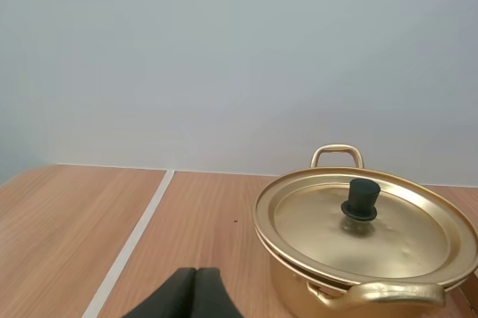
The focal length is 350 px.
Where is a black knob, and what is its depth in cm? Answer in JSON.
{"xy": [358, 207], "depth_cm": 26.7}
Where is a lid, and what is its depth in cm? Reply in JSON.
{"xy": [381, 227], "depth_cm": 26.1}
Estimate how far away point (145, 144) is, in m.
0.49
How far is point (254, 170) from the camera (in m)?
0.50
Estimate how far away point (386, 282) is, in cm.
19.1
